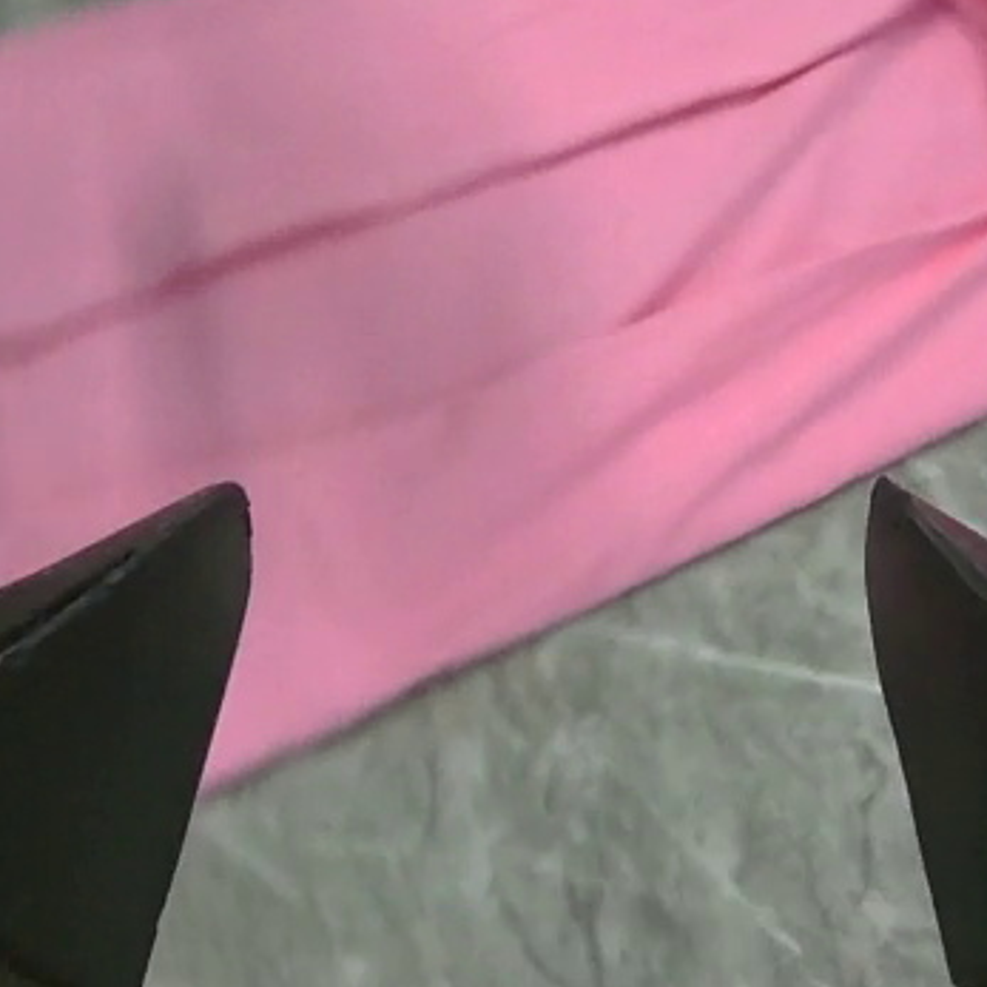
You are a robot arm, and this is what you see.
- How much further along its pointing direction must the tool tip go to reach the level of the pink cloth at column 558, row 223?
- approximately 8.4 inches
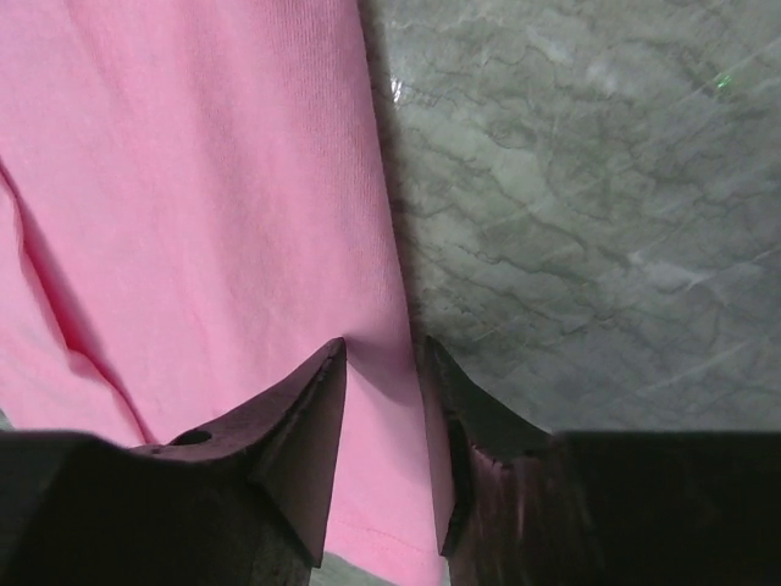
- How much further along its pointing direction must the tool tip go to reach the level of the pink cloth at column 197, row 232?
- approximately 1.0 inches
